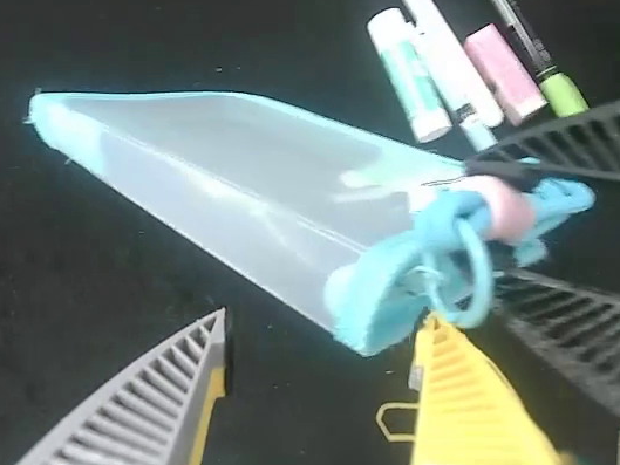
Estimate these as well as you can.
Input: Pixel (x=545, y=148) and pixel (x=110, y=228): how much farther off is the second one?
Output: About 15.4 centimetres.
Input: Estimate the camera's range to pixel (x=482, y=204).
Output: About 14.6 centimetres.
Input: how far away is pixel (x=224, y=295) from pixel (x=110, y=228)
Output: About 7.6 centimetres.
